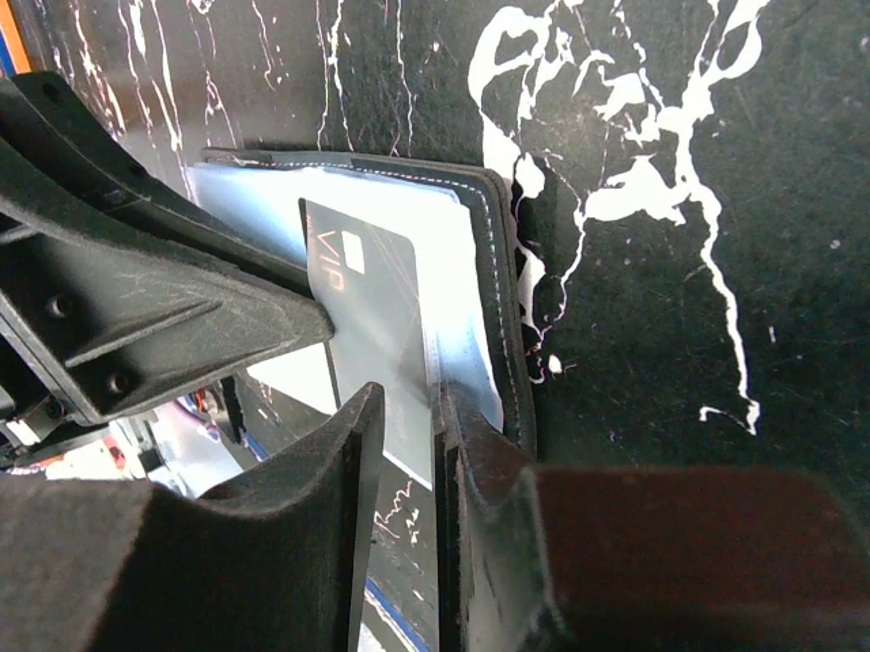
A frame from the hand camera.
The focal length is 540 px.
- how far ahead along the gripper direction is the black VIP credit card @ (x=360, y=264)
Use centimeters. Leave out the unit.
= 2.7
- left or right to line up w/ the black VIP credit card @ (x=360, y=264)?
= left
